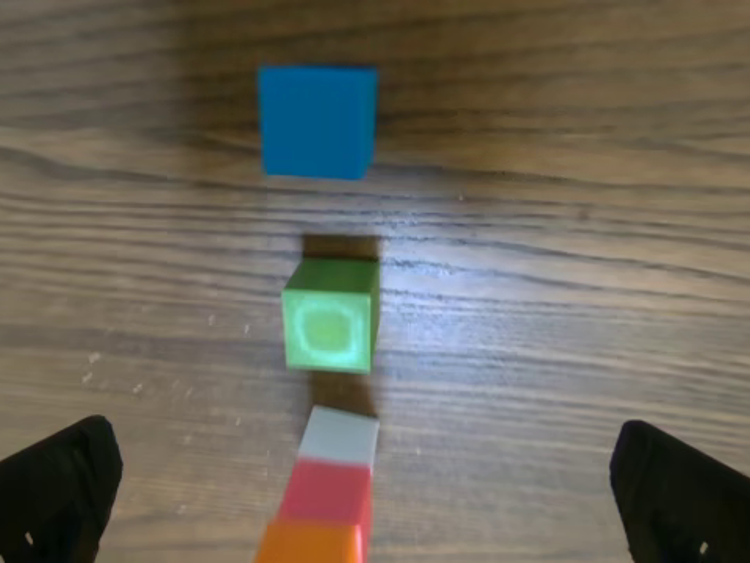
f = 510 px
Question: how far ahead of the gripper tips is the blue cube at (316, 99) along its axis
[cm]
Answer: 6.1 centimeters

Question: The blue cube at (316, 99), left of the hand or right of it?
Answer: left

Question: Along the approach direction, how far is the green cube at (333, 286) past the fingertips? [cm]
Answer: 5.9 centimeters

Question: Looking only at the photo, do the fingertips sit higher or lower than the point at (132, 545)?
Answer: higher

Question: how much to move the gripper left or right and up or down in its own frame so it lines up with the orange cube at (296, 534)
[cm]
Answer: left: 2.0 centimeters; down: 5.5 centimeters

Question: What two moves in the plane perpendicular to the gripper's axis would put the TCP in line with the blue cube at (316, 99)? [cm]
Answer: left: 1.4 centimeters; up: 5.5 centimeters

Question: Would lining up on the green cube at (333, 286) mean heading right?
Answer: no

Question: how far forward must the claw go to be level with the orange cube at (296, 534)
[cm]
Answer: 2.0 centimeters

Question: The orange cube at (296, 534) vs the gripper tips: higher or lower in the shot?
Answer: lower

